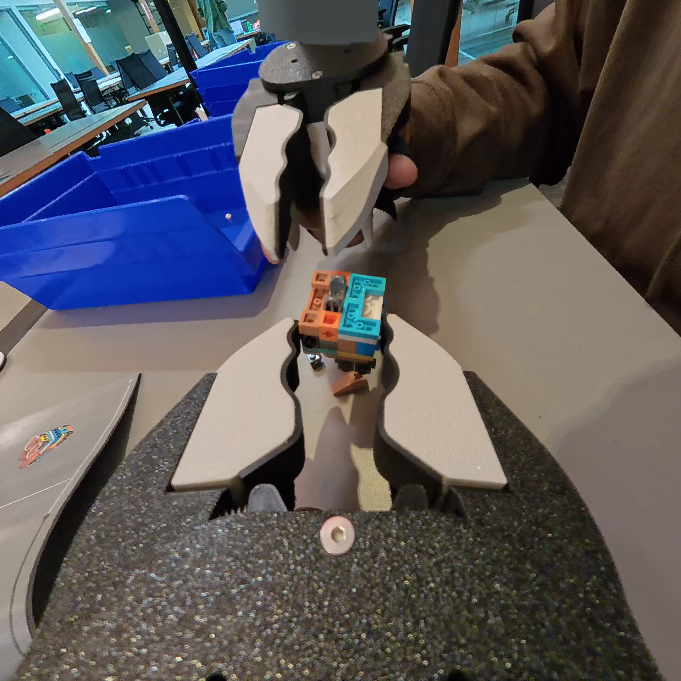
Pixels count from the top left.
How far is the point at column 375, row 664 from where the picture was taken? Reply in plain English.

Seen from the camera, the point at column 375, row 664 lies at a depth of 1.5 inches.

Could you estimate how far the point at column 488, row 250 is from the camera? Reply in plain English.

The range from the camera to the point at column 488, row 250 is 9.8 inches.

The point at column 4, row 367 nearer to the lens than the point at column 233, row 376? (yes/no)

No.

